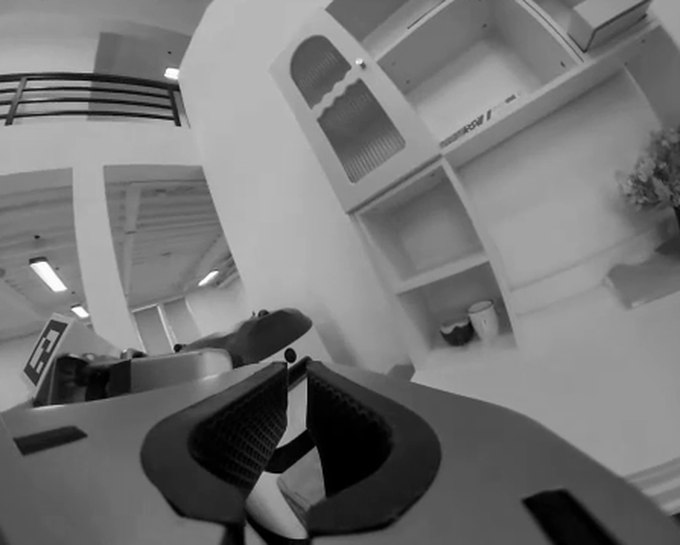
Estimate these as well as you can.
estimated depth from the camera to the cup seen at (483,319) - 61 centimetres.
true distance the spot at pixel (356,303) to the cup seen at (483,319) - 57 centimetres.
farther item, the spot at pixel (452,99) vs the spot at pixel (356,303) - The spot at pixel (356,303).
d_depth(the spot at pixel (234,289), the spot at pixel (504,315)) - 435 centimetres.
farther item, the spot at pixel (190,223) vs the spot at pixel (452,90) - The spot at pixel (190,223).
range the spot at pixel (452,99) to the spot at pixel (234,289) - 534 centimetres.
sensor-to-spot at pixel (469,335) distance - 66 centimetres.
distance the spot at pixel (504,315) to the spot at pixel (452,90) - 75 centimetres.
